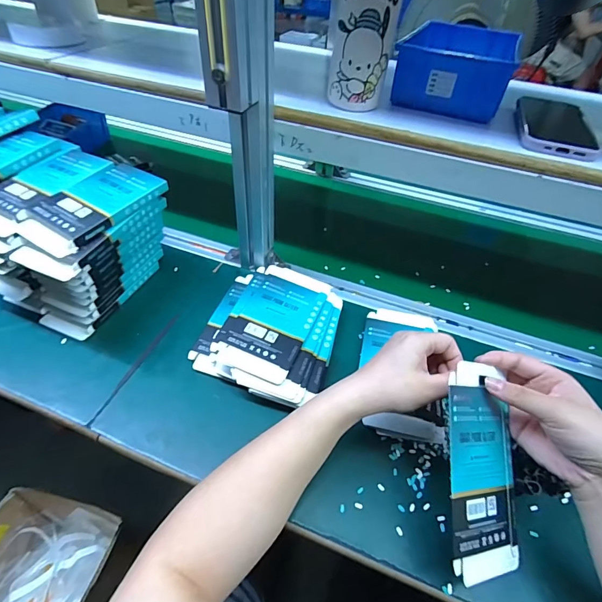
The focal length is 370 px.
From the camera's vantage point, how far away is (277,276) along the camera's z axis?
0.52m

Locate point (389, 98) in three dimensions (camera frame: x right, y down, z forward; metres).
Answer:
(0.109, -0.250, 0.453)

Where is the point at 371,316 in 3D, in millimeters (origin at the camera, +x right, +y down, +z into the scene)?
(98, 22, 506)

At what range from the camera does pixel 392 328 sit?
486 mm

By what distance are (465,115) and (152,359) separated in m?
0.48

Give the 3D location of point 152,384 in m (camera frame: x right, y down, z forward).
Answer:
(-0.175, 0.098, 0.431)

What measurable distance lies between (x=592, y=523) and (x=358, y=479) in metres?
0.19

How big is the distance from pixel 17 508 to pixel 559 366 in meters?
0.96

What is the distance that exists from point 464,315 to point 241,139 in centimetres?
39.2

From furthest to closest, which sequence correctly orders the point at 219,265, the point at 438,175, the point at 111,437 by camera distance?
the point at 438,175
the point at 219,265
the point at 111,437

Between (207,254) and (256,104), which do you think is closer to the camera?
(256,104)

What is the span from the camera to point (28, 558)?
73.2cm

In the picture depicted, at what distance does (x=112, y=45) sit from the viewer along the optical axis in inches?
23.33

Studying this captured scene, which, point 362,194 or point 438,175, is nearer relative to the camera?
point 362,194

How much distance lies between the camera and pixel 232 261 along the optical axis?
1.912ft

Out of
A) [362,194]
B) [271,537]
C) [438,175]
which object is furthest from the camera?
[438,175]

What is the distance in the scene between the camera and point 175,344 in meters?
0.47

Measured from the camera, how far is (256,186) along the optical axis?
18.29 inches

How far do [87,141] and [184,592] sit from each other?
0.82m

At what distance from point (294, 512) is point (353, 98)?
1.460ft

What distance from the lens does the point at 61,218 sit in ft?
1.29

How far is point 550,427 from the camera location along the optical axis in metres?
0.29

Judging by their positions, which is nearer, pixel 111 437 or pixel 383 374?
pixel 383 374
